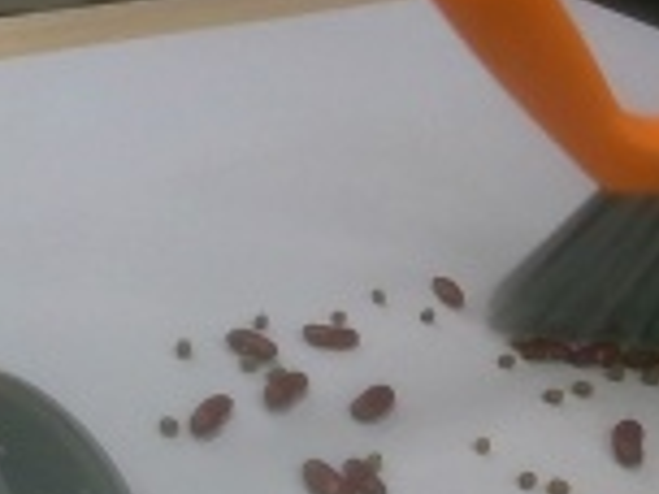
the spot at (214, 149) range from camera (centimetres) = 39.3
the spot at (639, 400) range from camera (centimetres) = 29.3
the spot at (6, 231) range from camera (centimetres) = 31.3
the spot at (505, 426) range from camera (centimetres) = 27.0
the spot at (179, 240) range from camera (centimetres) = 32.7
the spot at (262, 240) range from camera (centimetres) = 33.6
sensor-to-spot at (305, 71) distance (centimetres) = 48.6
distance between the spot at (505, 426) and the spot at (305, 71) (centimetres) = 26.5
